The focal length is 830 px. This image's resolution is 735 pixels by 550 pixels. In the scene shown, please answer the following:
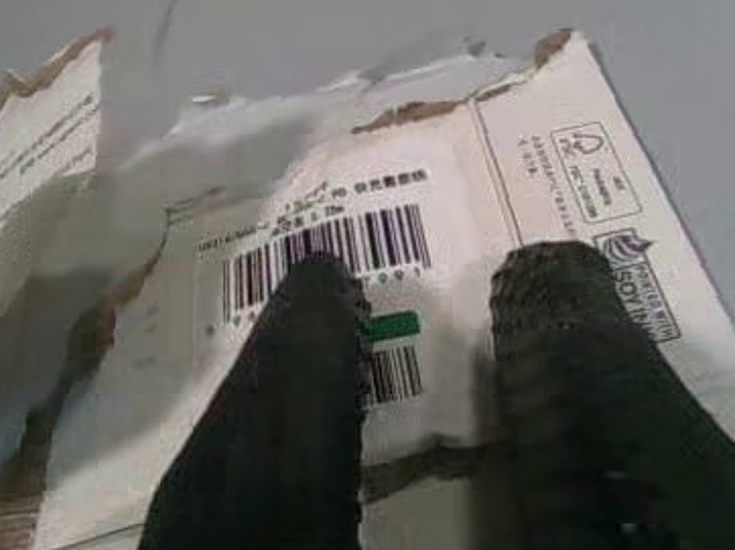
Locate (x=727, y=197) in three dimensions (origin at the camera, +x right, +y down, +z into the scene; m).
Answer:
(0.047, -0.010, 0.106)

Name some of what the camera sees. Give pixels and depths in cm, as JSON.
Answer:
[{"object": "barcode", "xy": [386, 238], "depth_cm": 12.6}]

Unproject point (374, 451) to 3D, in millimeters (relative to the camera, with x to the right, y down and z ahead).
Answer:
(1, 21, 101)

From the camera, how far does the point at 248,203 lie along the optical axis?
14.2 cm

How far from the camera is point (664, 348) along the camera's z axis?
9.7 centimetres

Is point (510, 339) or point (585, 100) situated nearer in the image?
point (510, 339)

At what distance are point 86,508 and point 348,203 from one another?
0.06 m

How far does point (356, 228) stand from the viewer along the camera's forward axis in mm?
128

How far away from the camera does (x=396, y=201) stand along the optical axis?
0.421 feet

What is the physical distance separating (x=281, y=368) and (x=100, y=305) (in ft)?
0.22

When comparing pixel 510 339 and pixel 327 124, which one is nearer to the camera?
pixel 510 339

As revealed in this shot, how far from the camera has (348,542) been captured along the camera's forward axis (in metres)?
0.07

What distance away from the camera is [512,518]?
89 mm

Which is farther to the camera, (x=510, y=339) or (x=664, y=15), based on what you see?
(x=664, y=15)

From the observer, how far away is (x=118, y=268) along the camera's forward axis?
14.6cm

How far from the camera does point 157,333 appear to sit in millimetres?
129

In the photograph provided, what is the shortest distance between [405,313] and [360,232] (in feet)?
0.06

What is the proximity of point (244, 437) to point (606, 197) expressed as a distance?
0.07 metres
